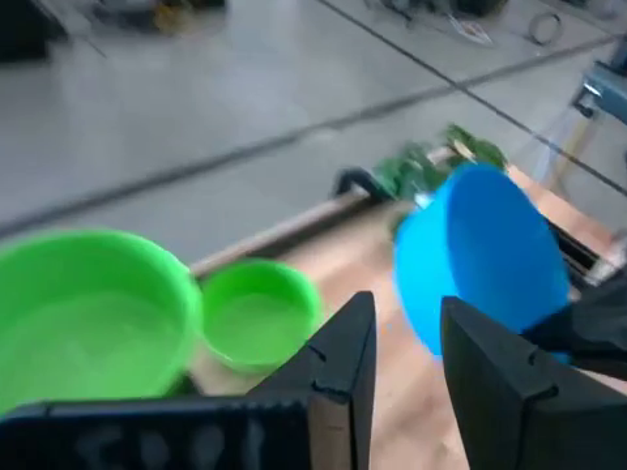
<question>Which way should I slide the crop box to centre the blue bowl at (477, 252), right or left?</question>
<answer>right</answer>
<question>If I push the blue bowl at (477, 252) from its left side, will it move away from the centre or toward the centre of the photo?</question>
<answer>away from the centre</answer>
